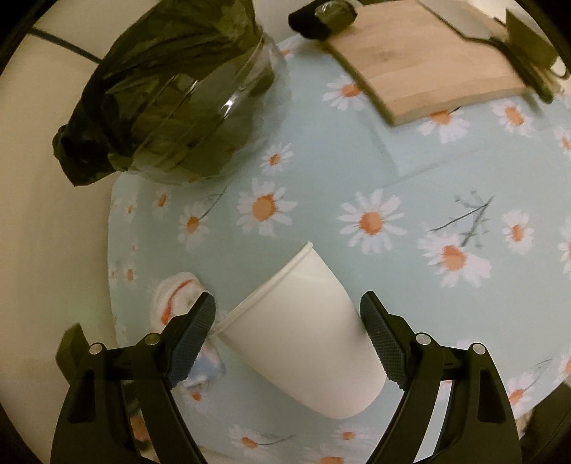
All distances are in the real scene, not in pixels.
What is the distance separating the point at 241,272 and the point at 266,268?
0.097ft

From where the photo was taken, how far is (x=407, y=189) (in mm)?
157

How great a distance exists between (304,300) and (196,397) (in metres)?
0.26

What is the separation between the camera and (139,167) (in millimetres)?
163

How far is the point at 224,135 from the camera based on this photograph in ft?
0.59

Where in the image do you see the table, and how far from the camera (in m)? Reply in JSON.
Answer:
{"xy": [392, 178], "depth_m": 0.164}

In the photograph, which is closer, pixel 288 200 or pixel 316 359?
pixel 316 359

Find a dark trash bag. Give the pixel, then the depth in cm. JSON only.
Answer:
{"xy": [171, 93], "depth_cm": 11.2}

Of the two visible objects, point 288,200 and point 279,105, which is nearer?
point 288,200

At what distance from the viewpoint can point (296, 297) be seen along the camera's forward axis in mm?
94

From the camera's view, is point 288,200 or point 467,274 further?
point 288,200

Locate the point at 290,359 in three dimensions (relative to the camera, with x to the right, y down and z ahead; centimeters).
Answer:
(0.3, 6.5, 10.4)

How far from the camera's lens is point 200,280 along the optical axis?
23.9 cm

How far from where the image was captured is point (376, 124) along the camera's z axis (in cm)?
17.5

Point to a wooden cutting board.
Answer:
[428,57]

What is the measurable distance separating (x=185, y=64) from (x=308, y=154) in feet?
0.46

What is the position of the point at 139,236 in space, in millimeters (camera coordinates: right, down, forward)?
(-252, -1, 323)

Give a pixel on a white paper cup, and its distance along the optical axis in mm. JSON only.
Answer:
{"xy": [303, 338], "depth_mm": 100}

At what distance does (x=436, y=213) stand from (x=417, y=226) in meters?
0.02

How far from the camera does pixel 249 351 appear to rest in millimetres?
103

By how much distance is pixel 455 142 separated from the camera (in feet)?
0.46
